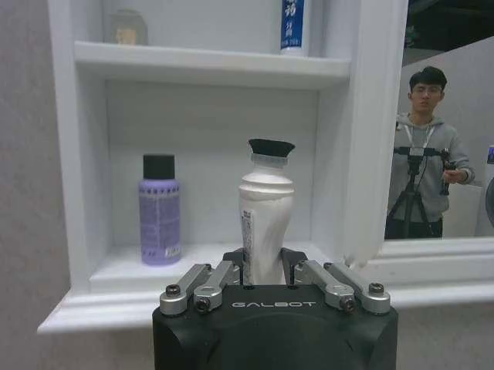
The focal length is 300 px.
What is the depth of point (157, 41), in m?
0.358
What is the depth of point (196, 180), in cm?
39.5
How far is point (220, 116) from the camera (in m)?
0.386
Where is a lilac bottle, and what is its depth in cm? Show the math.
Location: (160, 210)
Endpoints: (158, 155), (160, 264)
Size in the image = √((160 - 158)² + (264 - 155)²) = 109 px
Physical size ≈ 11.9 cm
Distance from the camera = focal length · physical size / size in the image = 300 · 11.9 / 109 = 32.8 cm
